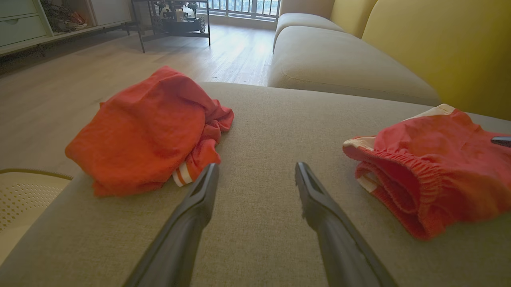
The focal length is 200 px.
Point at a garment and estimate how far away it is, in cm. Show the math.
Location: (148, 140)
Edges: (93, 178), (211, 99)
Apparent size = sqrt((211 - 93)^2 + (178 - 99)^2) = 142 px
Actual size: about 14.4 cm
Distance from the camera = focal length * actual size / apparent size = 200 * 14.4 / 142 = 20.3 cm
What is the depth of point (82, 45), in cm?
185.0
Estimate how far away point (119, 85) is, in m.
1.24
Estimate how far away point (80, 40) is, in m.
1.99
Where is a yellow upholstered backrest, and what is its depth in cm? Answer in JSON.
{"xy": [444, 36], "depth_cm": 67.9}
